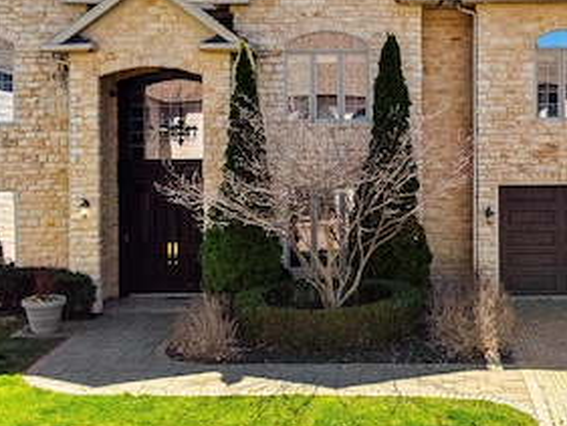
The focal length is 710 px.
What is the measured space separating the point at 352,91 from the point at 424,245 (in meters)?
3.63

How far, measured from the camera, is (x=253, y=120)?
13626 mm

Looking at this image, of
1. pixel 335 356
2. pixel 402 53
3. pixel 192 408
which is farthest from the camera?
pixel 402 53

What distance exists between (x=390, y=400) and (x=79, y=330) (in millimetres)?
6966

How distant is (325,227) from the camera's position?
1270 cm

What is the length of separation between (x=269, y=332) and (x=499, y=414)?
443 cm

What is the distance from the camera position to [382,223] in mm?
12893

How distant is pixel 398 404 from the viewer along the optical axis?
9.75m

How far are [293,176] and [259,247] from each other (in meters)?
1.91

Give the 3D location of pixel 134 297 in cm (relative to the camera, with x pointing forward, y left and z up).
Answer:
(1687, 319, -180)

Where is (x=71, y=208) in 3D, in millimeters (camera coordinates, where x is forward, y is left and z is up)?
(15508, 4195, 153)

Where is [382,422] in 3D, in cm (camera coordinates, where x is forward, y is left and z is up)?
(917, -127, -260)

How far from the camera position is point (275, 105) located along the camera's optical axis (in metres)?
15.1

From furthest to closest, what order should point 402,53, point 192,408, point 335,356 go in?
point 402,53
point 335,356
point 192,408

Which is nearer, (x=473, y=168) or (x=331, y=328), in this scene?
(x=331, y=328)

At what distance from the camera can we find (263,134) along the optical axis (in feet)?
45.2

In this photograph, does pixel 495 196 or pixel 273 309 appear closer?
pixel 273 309

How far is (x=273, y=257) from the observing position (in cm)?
1377

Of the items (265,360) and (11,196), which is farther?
(11,196)

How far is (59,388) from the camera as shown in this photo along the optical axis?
37.1 feet

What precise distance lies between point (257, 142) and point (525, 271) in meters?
6.47

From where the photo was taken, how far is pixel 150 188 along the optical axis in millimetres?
16888

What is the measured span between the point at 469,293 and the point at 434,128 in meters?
3.91
